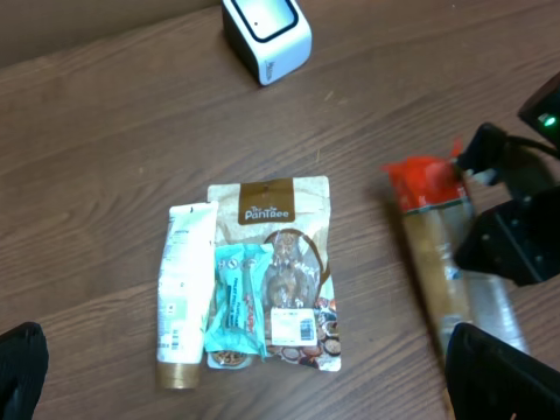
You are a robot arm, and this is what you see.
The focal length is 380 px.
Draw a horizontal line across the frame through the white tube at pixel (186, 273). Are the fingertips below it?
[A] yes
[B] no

[A]

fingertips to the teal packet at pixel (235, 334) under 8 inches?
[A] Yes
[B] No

[B]

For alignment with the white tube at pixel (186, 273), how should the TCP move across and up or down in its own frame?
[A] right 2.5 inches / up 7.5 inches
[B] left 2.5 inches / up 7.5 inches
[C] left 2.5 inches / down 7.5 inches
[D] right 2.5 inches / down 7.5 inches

[C]

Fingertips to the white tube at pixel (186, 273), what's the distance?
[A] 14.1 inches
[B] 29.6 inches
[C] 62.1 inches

[A]

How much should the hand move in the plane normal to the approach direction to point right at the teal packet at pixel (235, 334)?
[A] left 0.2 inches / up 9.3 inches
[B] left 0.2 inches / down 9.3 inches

[B]

